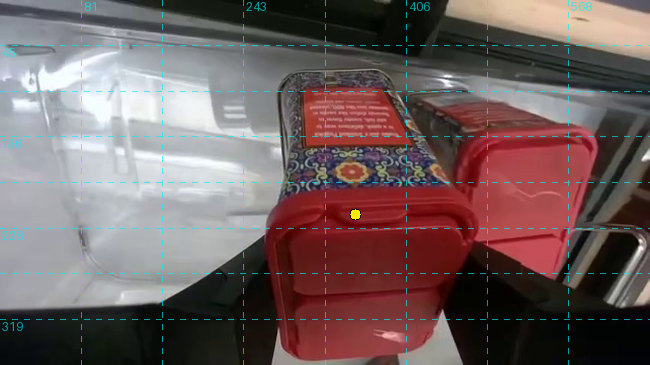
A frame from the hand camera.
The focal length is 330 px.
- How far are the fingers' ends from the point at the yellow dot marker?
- 45 mm.
